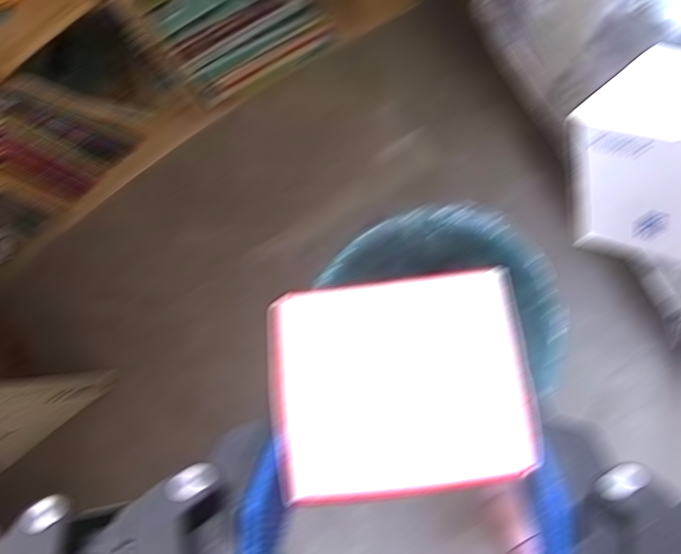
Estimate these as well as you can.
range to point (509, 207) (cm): 75
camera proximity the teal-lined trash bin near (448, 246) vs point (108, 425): teal-lined trash bin near (448, 246)
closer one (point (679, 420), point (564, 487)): point (564, 487)
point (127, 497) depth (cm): 75
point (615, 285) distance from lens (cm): 72
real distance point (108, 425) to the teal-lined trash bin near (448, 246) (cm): 63
